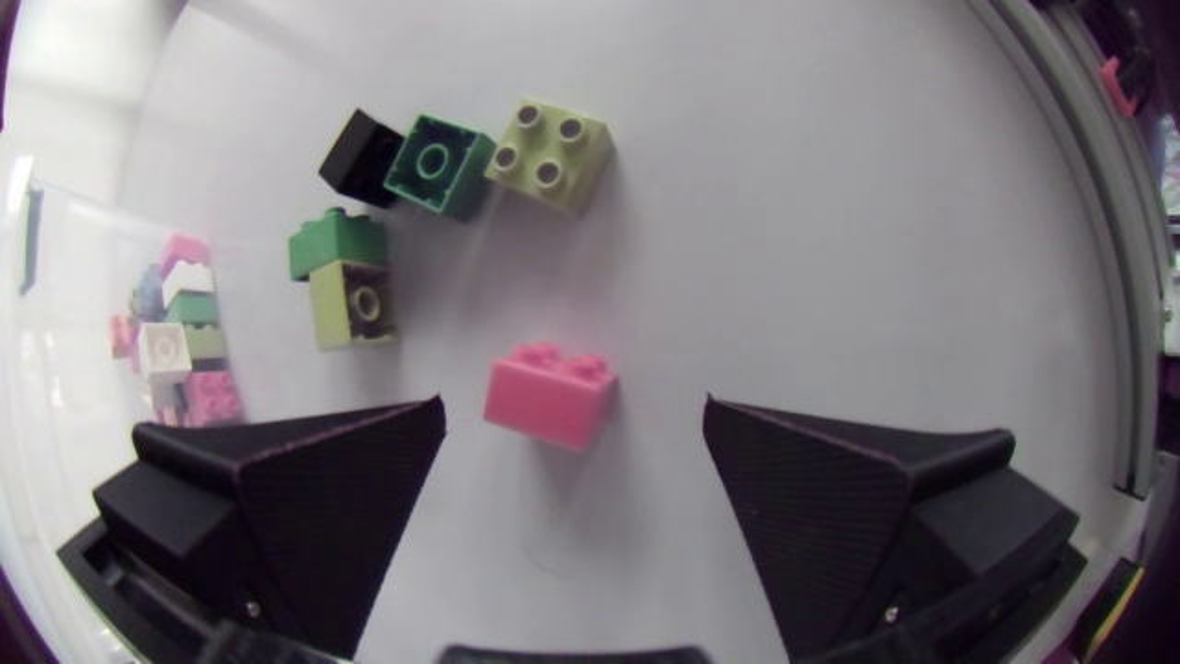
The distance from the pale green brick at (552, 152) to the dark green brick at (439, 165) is 46 mm.
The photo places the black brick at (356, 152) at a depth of 134 mm.
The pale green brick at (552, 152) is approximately 35 mm in width.
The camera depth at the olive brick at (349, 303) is 138 mm.
